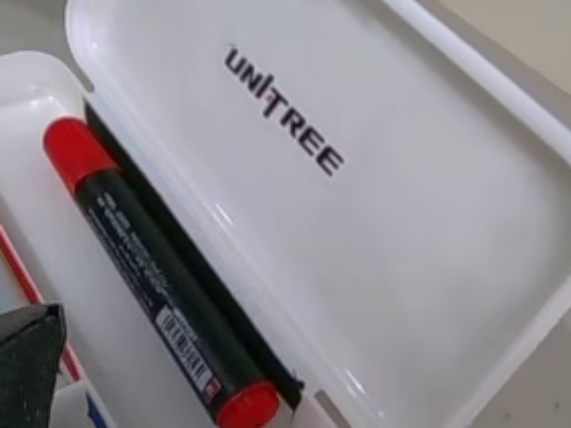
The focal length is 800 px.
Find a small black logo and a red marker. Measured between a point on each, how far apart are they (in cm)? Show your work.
Small black logo: at (261, 85), depth ≈ 21.6 cm
Red marker: at (224, 378), depth ≈ 20.1 cm
Offset in the image plane ≈ 7.8 cm
Depth offset = 21.6 - 20.1 = 1.5 cm
Straight-line distance = √(offset in the image plane² + depth offset²) = √(7.8² + 1.5²) = 7.9 cm
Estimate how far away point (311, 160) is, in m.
0.21
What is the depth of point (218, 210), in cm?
24.0
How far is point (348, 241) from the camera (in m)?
0.20
